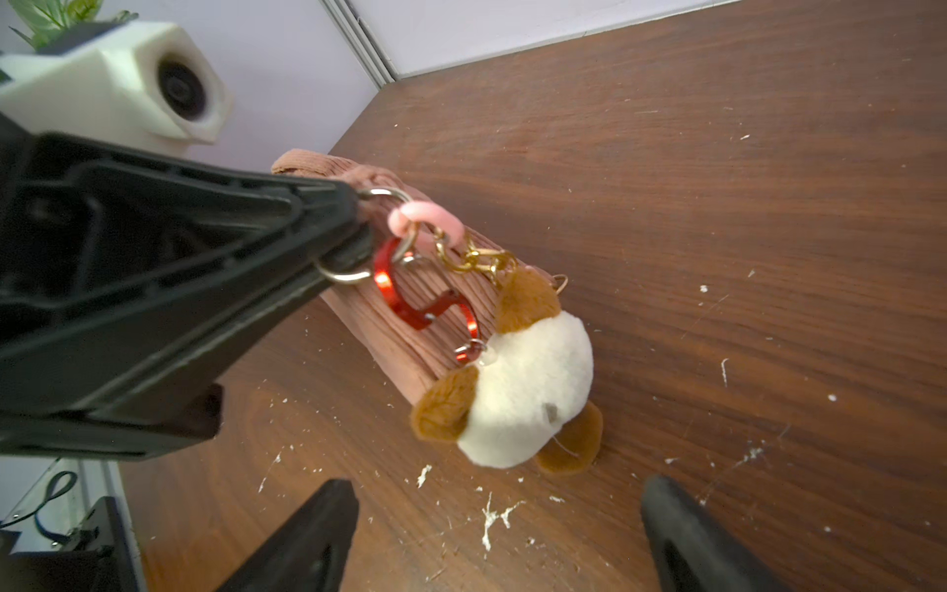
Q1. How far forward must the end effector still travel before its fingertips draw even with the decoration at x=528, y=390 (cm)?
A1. 3.8 cm.

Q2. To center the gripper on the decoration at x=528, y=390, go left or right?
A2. Right.

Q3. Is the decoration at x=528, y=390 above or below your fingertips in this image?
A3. Above.

